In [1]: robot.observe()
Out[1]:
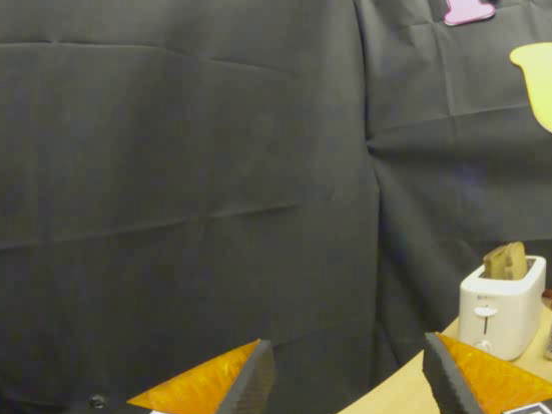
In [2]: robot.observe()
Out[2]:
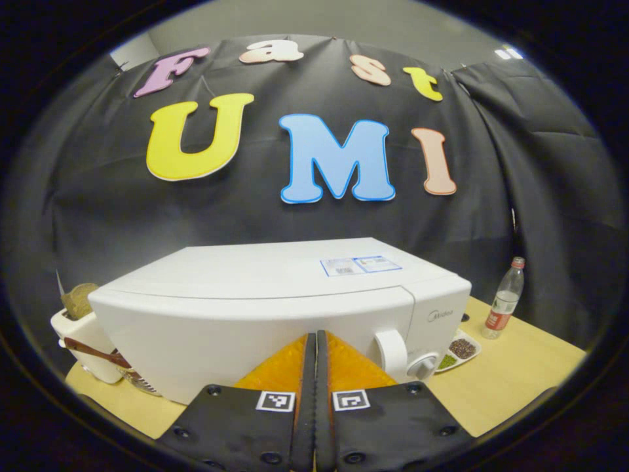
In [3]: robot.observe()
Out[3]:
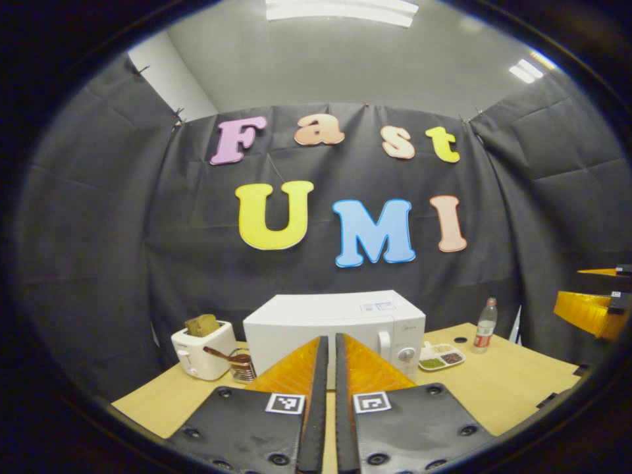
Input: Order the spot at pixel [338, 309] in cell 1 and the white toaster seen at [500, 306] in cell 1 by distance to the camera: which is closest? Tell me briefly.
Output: The white toaster seen at [500, 306] in cell 1, I think.
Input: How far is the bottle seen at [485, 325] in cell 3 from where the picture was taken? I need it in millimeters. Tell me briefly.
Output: Depth: 467 millimetres.
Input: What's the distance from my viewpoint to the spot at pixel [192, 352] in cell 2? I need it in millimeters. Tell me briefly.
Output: 141 millimetres or so.
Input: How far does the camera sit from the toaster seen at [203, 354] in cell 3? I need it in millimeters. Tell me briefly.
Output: About 456 millimetres from the camera.
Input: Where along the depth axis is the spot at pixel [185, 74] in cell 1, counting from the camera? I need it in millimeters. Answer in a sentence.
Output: That's 663 millimetres.
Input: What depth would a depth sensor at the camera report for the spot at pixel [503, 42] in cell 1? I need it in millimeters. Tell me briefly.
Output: Looks like 657 millimetres.
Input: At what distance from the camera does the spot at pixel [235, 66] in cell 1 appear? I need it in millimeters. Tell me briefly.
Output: 733 millimetres from the camera.
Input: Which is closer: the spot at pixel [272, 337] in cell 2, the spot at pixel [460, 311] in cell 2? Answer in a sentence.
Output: The closer one is the spot at pixel [272, 337] in cell 2.
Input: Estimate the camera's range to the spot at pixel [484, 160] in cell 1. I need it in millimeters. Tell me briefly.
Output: Looks like 727 millimetres.
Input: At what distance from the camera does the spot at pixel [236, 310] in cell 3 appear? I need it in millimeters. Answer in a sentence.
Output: I'd say 829 millimetres.
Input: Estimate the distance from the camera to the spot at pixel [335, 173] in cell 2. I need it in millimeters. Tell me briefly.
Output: Maybe 586 millimetres.
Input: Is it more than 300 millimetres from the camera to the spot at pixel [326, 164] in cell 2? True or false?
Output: True.
